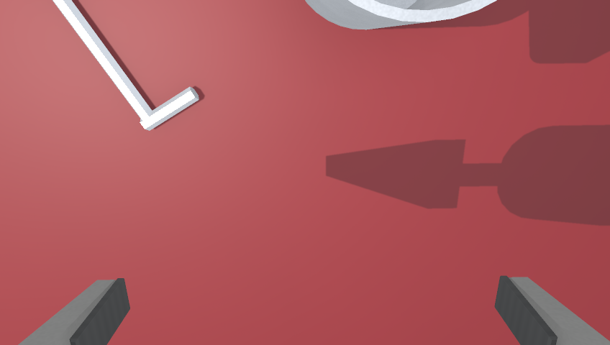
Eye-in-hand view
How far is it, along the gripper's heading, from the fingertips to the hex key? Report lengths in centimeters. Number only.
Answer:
11.6
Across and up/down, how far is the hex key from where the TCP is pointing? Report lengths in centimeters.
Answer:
left 9.9, up 4.6
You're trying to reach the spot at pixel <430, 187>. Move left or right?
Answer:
right
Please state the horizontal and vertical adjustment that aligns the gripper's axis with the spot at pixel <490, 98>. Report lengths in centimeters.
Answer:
right 10.0, up 3.3
